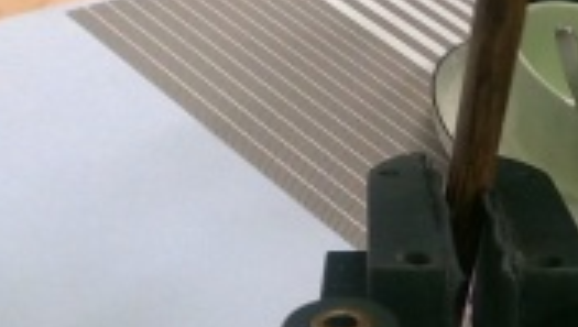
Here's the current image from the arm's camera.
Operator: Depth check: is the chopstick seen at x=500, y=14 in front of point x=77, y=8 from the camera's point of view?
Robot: yes
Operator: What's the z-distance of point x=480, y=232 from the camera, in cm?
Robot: 10.0
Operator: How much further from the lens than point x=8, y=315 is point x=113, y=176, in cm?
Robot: 6.1
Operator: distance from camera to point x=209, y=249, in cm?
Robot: 30.7
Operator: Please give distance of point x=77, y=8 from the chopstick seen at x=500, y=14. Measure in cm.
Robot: 37.0
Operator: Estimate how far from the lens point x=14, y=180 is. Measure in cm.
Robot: 32.0
